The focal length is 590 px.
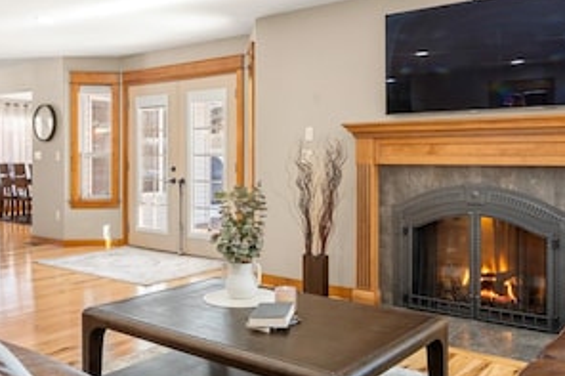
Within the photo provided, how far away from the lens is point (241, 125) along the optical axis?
19.8 ft

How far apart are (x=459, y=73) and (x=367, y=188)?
3.41 ft

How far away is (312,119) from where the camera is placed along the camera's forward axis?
15.8ft

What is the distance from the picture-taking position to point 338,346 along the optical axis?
222cm

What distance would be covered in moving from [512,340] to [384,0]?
2.48 metres

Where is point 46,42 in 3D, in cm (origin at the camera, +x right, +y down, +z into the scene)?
(-254, -157, 623)

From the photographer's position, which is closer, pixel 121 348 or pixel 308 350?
pixel 308 350

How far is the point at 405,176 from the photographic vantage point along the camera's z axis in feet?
14.2

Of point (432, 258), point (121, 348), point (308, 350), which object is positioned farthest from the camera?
point (432, 258)

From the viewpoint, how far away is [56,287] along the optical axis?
199 inches

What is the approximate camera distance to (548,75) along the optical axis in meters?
3.68

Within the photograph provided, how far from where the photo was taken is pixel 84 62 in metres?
7.17

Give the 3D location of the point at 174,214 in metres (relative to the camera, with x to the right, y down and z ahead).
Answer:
(-1.24, 0.29, 6.78)

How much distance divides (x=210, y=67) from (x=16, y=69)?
3148mm

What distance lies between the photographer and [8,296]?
476 cm

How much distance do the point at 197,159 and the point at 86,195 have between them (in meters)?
1.67

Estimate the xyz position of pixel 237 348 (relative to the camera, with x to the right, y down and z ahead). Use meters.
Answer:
(-0.17, 0.58, 2.20)

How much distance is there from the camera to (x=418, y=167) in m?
4.25

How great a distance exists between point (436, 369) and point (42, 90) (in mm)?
6318

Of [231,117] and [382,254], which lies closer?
[382,254]

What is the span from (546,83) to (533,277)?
1272mm

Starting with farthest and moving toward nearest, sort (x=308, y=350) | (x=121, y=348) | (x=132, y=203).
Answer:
(x=132, y=203)
(x=121, y=348)
(x=308, y=350)
